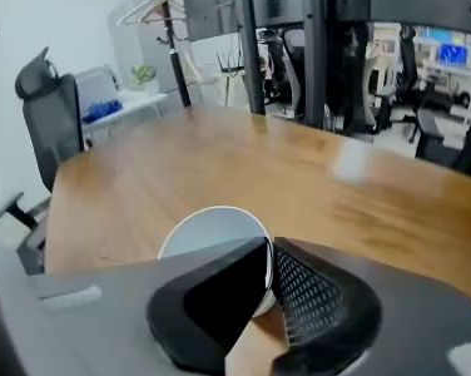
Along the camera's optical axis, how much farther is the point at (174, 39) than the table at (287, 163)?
45.6 centimeters.
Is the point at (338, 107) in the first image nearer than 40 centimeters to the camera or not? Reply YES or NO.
NO.
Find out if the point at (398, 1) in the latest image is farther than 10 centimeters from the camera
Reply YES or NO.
YES.
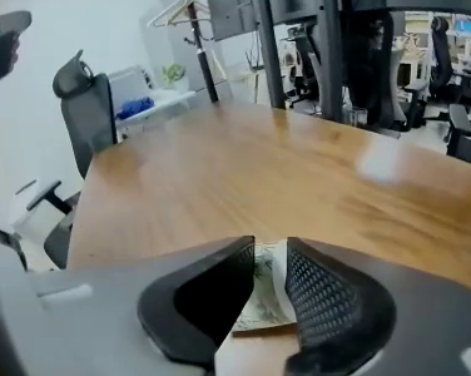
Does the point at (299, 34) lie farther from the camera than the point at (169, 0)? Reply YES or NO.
YES.
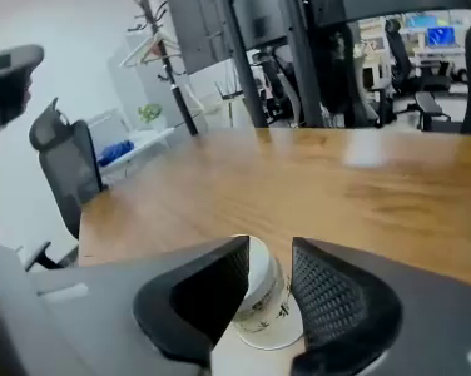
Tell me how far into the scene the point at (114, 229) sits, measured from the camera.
39.7 centimeters.
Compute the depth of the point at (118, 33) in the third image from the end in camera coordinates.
118.1 centimeters.
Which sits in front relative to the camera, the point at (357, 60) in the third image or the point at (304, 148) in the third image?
The point at (304, 148) in the third image.
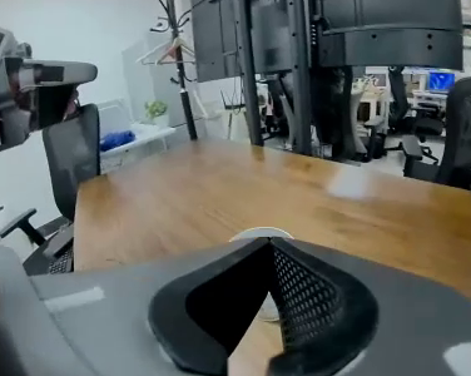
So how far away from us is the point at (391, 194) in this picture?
28.9 centimeters.
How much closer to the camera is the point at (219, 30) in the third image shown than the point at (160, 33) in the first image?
52.8 centimeters.
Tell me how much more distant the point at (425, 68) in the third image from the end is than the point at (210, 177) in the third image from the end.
84.3 centimeters.
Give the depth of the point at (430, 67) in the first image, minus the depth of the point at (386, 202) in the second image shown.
99.2 centimeters.
